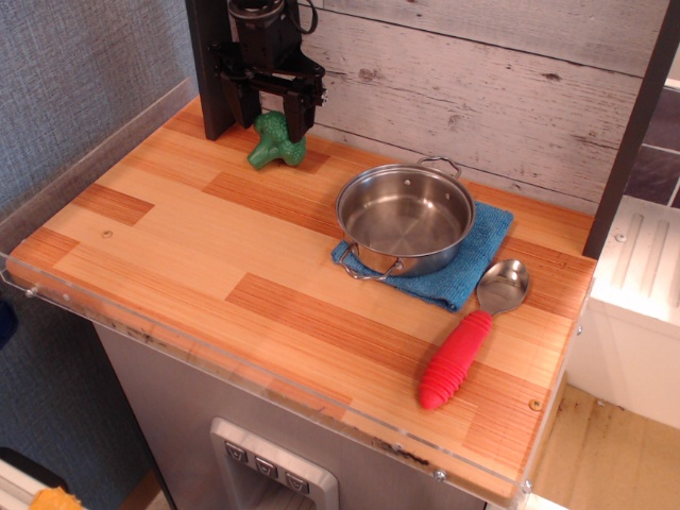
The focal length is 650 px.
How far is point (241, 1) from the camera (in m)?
0.45
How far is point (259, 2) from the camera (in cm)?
45.0
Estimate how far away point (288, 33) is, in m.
0.49
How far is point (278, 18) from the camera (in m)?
0.47
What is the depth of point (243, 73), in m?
0.52
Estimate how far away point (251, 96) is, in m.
0.54
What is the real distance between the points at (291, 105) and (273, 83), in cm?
2.6
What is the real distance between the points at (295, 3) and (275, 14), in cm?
3.6
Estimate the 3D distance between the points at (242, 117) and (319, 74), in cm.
9.1
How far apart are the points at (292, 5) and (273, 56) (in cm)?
4.1
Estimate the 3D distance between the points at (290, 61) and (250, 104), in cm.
6.5
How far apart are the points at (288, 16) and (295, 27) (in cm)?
1.5
